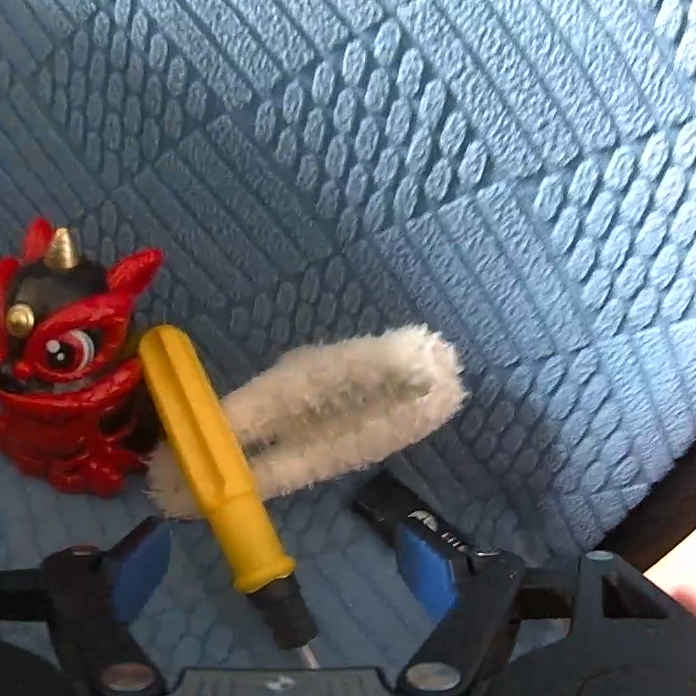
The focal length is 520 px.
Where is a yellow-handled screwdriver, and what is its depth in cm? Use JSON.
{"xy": [211, 447], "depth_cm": 16.0}
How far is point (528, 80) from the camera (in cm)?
10.9
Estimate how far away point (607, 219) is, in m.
0.121
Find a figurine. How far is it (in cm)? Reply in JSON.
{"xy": [64, 384], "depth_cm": 15.1}
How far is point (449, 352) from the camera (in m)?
0.149
